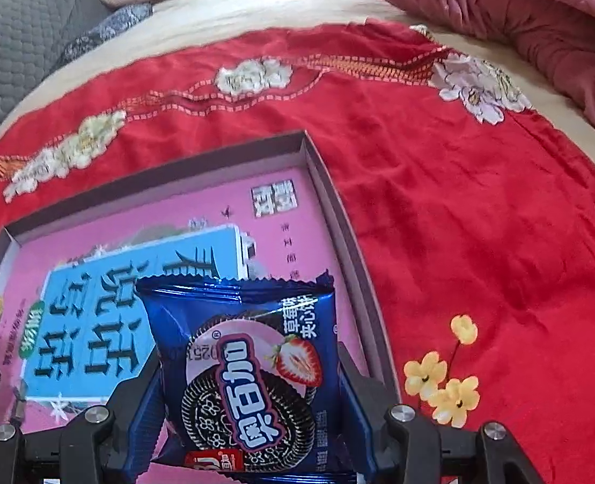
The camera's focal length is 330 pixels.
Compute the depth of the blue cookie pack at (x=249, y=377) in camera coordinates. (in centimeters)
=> approx. 8.6 cm
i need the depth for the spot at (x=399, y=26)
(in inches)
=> approx. 13.7 in
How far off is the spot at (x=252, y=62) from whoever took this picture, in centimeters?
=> approx. 38.7 cm
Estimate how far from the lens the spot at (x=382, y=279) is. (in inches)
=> approx. 7.2 in
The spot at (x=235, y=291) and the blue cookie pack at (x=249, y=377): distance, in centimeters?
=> approx. 2.6 cm
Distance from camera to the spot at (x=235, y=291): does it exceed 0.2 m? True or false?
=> false
